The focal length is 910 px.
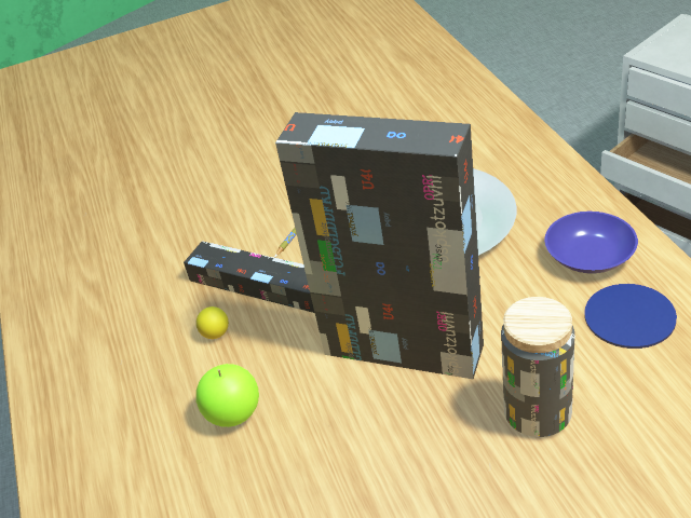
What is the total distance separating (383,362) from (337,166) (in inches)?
10.90

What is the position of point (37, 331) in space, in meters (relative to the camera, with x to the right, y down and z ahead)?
(-0.400, 0.095, 1.172)

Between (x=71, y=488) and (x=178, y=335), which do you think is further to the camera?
(x=178, y=335)

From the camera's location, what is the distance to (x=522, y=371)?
0.876 meters

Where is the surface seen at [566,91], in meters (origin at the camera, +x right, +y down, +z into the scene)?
(0.670, -0.510, 2.764)

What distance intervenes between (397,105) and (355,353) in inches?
21.38

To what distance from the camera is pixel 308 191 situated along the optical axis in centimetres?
89.9

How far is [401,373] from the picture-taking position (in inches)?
40.63

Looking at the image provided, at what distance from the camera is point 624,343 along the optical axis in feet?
3.327

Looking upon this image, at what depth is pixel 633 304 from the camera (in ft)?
3.463

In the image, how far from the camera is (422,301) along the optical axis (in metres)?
0.952

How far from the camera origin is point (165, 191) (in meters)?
1.366

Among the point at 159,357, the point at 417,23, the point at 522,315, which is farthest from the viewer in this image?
the point at 417,23

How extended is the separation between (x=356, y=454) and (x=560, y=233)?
401mm

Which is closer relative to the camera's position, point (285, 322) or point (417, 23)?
point (285, 322)

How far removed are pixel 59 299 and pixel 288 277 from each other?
326mm

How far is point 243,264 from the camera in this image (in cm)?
115.9
